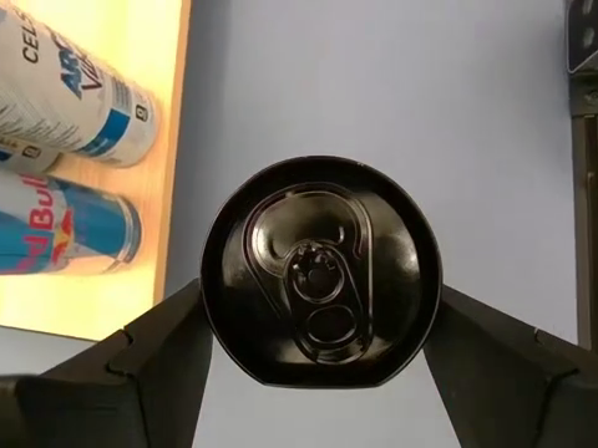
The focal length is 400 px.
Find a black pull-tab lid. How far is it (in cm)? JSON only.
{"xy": [320, 265], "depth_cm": 8.7}
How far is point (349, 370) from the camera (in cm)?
8.8
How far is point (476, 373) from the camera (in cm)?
7.8
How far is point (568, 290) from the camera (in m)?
0.214
